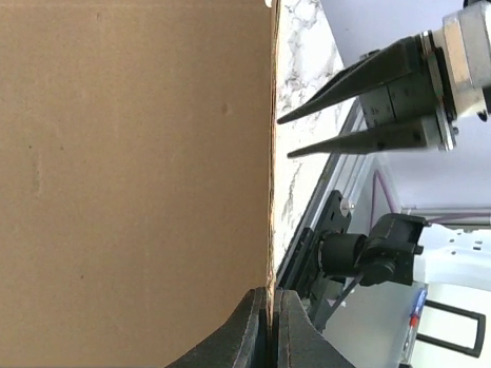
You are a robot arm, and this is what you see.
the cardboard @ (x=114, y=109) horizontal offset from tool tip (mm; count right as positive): -64
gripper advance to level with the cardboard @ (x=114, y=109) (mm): 64
